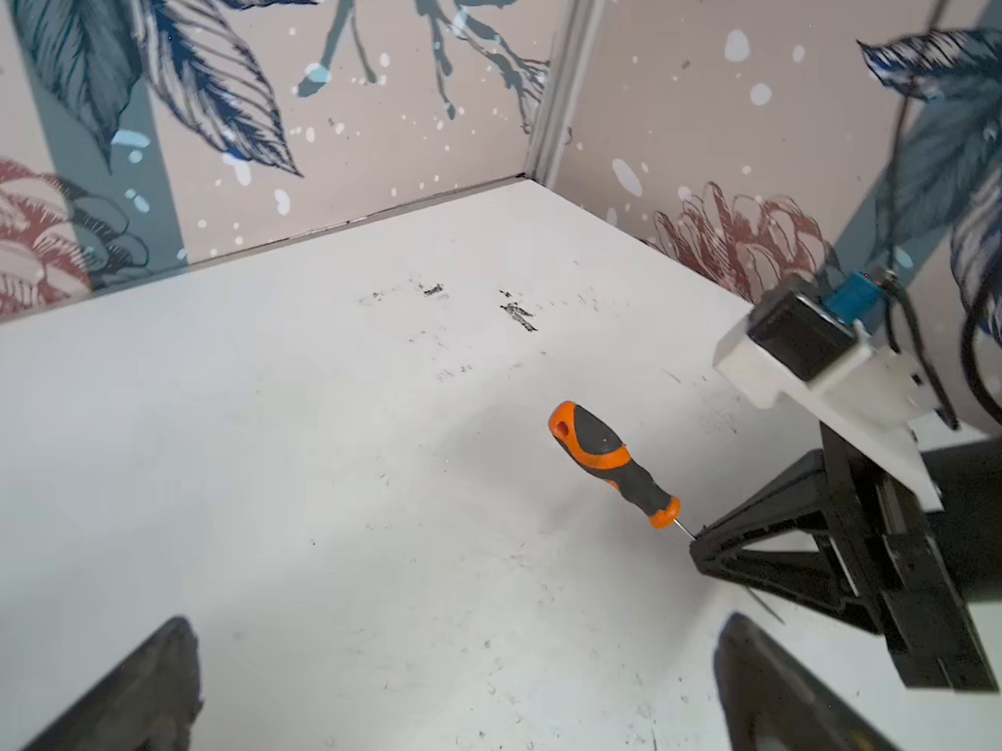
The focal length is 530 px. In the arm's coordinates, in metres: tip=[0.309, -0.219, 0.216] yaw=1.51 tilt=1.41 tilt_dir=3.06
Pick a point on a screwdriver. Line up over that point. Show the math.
Screwdriver: at (599, 451)
Where the gripper would land: below the picture
Offset right in the picture ≈ 0.094 m
Offset up in the picture ≈ 0.144 m
Picture right, in the arm's axes = (cos(yaw), sin(yaw)) = (cos(1.51), sin(1.51)) = (0.061, 0.998)
Picture up, in the arm's axes = (-sin(yaw), cos(yaw)) = (-0.998, 0.061)
Move = offset right · picture right + offset up · picture up = 0.094 · (0.061, 0.998) + 0.144 · (-0.998, 0.061) = (-0.138, 0.103) m
Goal = tip + move = (0.309, -0.219) + (-0.138, 0.103) = (0.171, -0.116) m
Length of the move = √((-0.138)² + 0.103²) = 0.172 m
Lined up before the move (within 0.02 m)? 0.172 ≥ 0.02, so no
